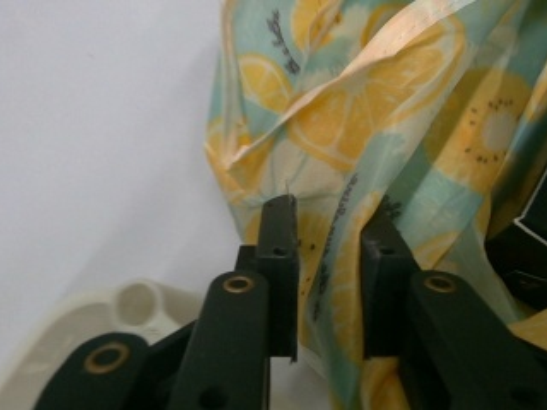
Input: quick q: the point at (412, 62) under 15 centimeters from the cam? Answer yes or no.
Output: Yes
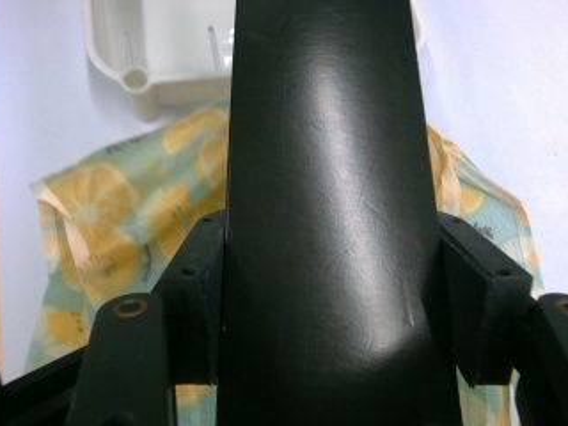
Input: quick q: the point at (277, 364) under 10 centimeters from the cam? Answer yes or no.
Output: Yes
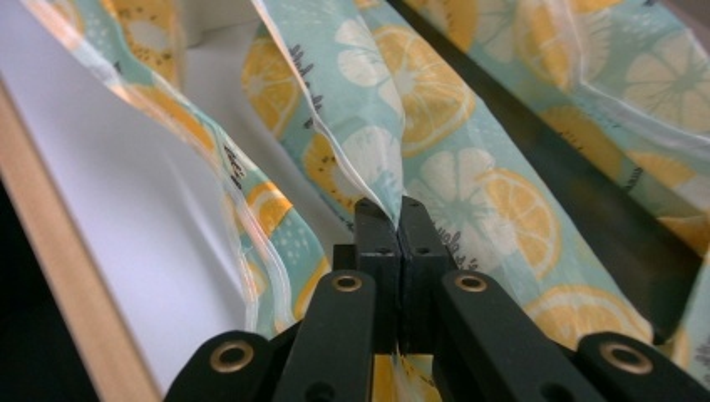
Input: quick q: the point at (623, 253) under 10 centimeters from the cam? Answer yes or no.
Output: No
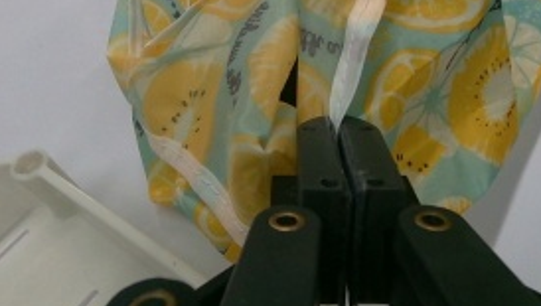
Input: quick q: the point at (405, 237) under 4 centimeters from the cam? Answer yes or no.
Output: No
